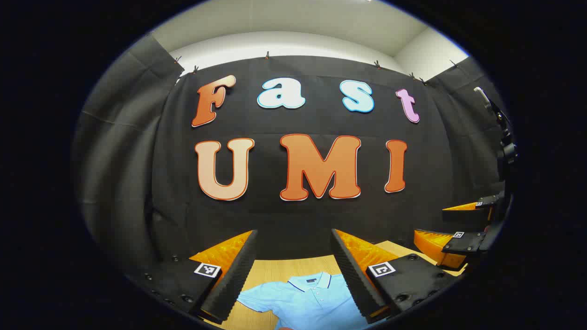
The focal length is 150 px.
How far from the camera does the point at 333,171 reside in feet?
2.178

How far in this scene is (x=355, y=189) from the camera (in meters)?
0.663

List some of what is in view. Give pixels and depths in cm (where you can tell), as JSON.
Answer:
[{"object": "wooden table", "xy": [270, 269], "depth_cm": 53.1}, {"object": "light blue polo shirt", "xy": [306, 300]}]

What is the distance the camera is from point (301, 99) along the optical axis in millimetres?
690

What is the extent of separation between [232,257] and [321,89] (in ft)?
2.749

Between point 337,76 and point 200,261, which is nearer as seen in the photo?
point 200,261

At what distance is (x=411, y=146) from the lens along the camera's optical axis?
0.702 meters

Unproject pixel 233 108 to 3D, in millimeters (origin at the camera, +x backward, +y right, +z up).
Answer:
(-678, -310, 331)

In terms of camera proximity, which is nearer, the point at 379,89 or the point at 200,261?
the point at 200,261

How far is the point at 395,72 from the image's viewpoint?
2.409ft

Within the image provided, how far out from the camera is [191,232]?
61.9 centimetres

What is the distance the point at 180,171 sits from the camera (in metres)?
0.649

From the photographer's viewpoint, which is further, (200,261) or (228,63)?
(228,63)

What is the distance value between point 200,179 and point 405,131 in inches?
47.07

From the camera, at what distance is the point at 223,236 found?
2.067 ft

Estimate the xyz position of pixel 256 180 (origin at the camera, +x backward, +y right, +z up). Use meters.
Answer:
(-0.652, -0.168, -0.079)

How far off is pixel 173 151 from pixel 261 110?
1.902 ft

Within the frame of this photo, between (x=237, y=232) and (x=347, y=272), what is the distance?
70.5cm
